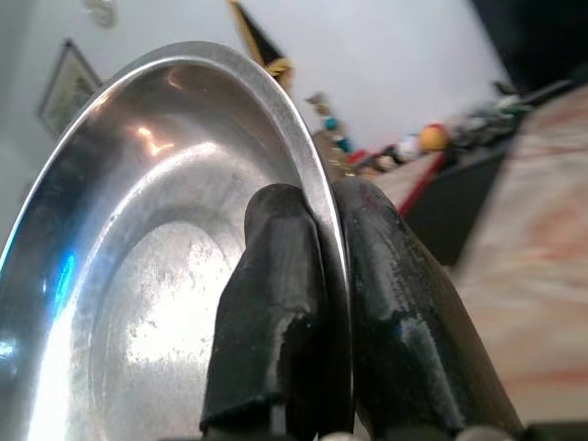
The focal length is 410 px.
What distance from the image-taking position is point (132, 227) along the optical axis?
18.1 cm

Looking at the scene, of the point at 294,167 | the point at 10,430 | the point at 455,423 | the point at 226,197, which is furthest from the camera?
the point at 10,430

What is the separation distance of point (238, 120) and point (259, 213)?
0.203ft

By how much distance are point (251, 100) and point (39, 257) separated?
14.8 cm

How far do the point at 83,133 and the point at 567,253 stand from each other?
1.270 feet

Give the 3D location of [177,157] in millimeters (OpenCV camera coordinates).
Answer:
(-46, -25, 163)

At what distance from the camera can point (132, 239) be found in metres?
0.180

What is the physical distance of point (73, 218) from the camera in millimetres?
193

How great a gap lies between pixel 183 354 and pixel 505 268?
0.356 meters

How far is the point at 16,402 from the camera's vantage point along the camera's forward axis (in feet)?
0.588

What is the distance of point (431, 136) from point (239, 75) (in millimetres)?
1008

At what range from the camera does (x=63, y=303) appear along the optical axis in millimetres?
196

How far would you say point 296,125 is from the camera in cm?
8.7

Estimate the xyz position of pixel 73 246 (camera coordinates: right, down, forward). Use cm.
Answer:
(-10.6, 1.2, 19.6)

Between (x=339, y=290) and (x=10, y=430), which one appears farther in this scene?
(x=10, y=430)

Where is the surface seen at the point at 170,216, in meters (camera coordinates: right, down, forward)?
(-0.049, -0.001, 0.163)

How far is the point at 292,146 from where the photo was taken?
0.281ft

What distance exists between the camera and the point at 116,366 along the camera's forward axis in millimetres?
164

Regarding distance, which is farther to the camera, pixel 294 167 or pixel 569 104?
pixel 569 104

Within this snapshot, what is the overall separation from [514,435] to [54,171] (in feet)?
0.628

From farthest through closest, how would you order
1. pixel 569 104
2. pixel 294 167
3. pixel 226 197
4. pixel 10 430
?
pixel 569 104
pixel 10 430
pixel 226 197
pixel 294 167

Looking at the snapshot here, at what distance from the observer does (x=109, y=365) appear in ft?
0.551
